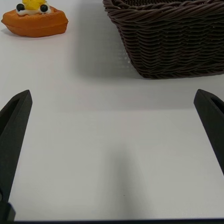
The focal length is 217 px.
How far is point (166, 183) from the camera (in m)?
0.183
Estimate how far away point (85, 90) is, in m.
0.273
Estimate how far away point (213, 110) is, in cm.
10.2
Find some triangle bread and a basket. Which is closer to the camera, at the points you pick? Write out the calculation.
Triangle bread: at (34, 18), depth ≈ 34.8 cm
Basket: at (193, 47), depth ≈ 23.2 cm
Depths: 23.2 < 34.8
Closer to the camera: basket
